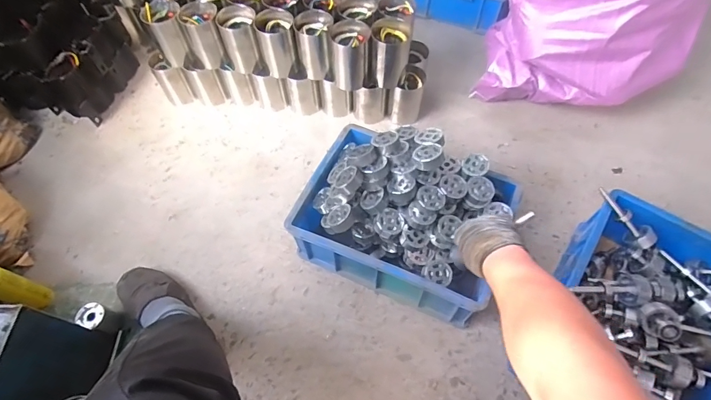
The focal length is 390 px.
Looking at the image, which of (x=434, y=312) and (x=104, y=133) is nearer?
(x=434, y=312)

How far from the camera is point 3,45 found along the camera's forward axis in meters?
0.902

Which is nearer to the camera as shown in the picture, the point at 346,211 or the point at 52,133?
the point at 346,211

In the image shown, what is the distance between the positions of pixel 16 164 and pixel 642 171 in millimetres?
1566

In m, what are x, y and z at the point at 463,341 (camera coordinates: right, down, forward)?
(0.213, 0.279, 0.784)

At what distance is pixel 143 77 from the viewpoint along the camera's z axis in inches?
45.10

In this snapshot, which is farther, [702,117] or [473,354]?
[702,117]

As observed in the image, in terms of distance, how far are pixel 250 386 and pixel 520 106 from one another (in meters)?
0.950

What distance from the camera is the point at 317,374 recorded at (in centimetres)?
75.9

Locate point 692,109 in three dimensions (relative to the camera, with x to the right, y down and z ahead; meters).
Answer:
(0.935, -0.251, 1.122)

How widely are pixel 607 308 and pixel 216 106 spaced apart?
1032mm

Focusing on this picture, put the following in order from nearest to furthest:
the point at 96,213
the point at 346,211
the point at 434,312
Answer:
the point at 346,211 < the point at 434,312 < the point at 96,213

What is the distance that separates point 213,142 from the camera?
104.2cm

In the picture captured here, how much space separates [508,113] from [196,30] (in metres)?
0.818

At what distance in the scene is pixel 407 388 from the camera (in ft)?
2.450

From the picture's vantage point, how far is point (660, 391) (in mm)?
626

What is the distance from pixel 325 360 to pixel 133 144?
74.2cm

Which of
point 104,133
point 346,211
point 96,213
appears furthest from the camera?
point 104,133

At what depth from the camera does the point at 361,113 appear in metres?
1.063

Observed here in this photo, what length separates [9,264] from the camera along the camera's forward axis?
855 mm

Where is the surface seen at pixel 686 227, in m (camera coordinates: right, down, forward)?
(0.624, 0.052, 0.762)

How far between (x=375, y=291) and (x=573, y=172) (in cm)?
57.9

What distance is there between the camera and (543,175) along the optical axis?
986 mm
